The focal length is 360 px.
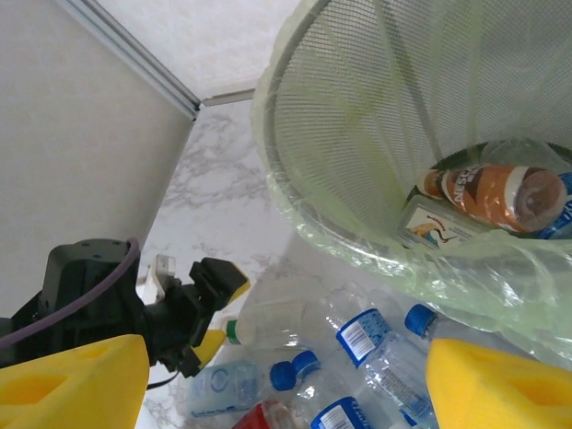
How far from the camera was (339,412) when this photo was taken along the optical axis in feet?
1.189

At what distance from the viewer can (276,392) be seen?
17.47 inches

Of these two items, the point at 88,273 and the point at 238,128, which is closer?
the point at 88,273

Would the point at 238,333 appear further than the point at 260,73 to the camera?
No

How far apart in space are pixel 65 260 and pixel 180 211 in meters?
0.435

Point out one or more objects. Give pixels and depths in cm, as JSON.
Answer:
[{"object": "bin", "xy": [359, 131], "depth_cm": 34.9}, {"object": "brown-label bottle", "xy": [493, 196], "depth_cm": 31.9}]

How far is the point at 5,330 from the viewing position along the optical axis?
0.945ft

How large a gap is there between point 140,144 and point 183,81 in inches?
7.06

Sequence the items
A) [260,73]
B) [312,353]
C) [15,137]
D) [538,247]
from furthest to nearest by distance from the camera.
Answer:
[260,73]
[15,137]
[312,353]
[538,247]

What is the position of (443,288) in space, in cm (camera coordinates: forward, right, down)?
(14.7, 6.4, 3.0)

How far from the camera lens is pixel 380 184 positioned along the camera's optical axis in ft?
1.304

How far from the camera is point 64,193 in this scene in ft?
2.213

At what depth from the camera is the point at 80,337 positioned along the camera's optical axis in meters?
0.296

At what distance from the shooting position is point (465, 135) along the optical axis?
425 millimetres

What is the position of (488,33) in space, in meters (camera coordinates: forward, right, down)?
(0.310, 0.174, -0.156)

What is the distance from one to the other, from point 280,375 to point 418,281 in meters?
0.323

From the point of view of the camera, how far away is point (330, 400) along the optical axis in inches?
15.28

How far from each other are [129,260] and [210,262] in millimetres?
117
